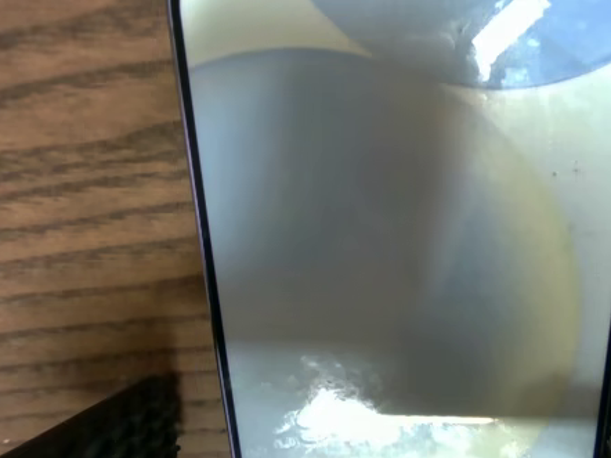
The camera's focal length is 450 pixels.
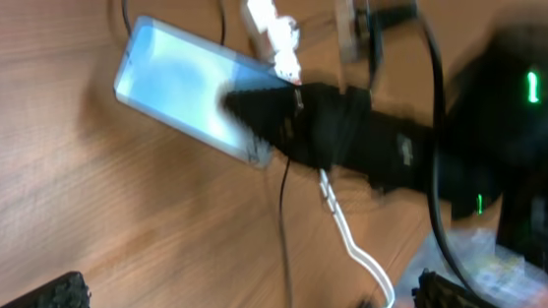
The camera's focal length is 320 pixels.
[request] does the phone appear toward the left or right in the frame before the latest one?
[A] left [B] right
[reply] B
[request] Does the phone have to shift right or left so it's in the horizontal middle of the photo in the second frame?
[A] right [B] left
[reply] A
